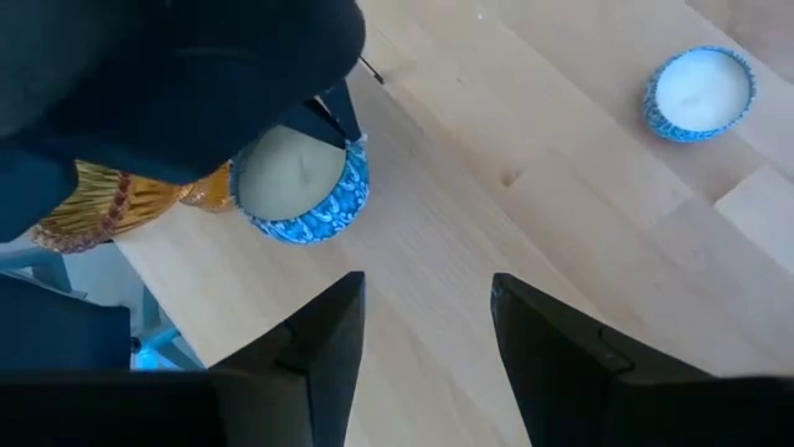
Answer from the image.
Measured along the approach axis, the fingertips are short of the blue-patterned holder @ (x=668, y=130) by 7.6 inches.
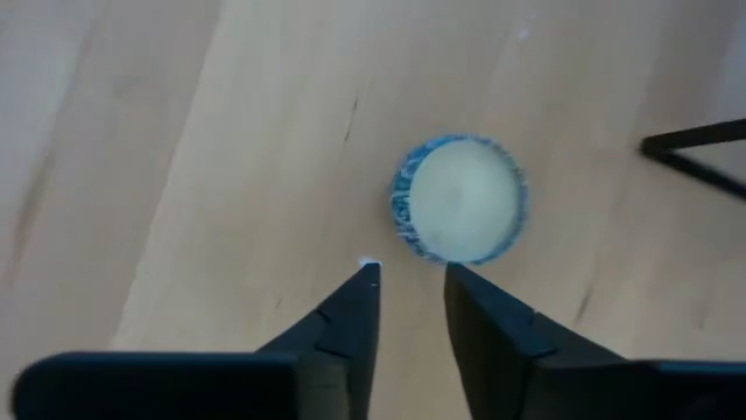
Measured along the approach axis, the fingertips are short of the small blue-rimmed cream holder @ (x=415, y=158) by 2.8 inches.
